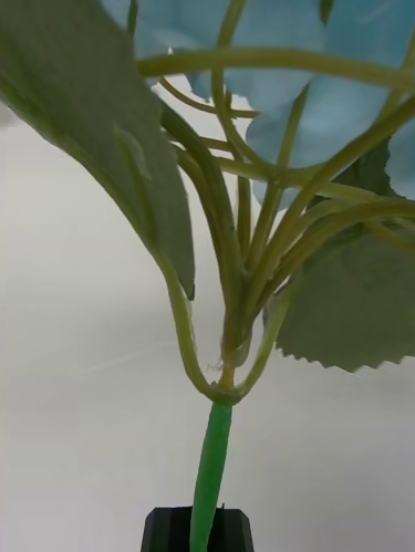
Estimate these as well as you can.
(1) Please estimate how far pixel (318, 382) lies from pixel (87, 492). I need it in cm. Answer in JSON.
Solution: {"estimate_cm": 17.0}
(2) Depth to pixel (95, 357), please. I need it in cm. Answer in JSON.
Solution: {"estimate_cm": 27.7}
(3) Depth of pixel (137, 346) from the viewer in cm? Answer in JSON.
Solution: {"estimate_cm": 27.6}
